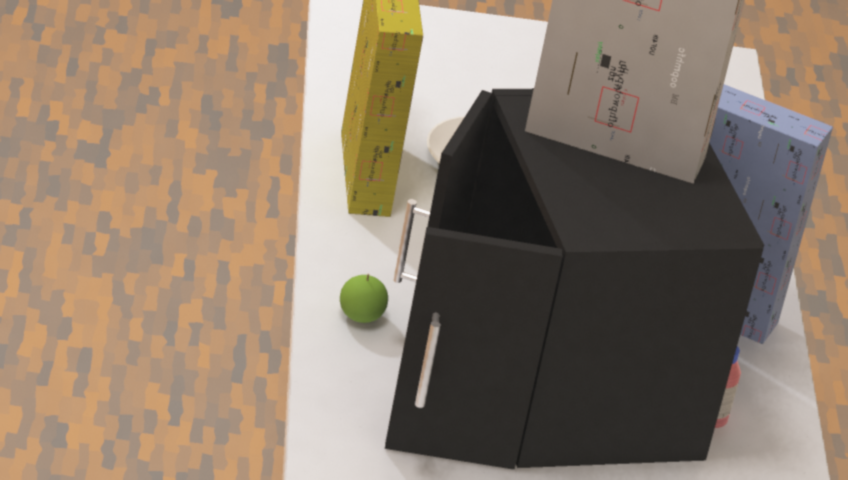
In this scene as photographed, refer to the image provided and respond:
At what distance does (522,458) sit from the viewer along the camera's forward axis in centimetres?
358.6

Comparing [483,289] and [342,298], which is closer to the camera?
[483,289]

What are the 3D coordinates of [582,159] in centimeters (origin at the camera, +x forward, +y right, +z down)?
(356.9, 18.6, -9.4)

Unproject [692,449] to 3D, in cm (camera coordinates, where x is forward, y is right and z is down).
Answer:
(364.4, 32.1, 25.1)

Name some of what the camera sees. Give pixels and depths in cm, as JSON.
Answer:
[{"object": "box", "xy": [379, 102], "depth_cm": 386.1}]

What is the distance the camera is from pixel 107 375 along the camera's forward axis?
505.5cm

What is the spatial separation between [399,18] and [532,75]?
512 mm

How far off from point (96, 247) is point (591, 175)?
1953 millimetres

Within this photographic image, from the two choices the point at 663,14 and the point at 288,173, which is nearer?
the point at 663,14

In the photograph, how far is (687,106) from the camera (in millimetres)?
3510

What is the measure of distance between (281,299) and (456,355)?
1827mm

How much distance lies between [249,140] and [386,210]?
1.75 m

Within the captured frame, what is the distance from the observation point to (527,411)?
11.596ft

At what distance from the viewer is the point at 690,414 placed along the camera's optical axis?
11.836ft

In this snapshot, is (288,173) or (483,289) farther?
(288,173)

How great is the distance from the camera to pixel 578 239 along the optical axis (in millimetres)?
3435

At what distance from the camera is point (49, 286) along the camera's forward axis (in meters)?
5.23

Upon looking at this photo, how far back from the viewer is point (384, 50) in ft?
12.52
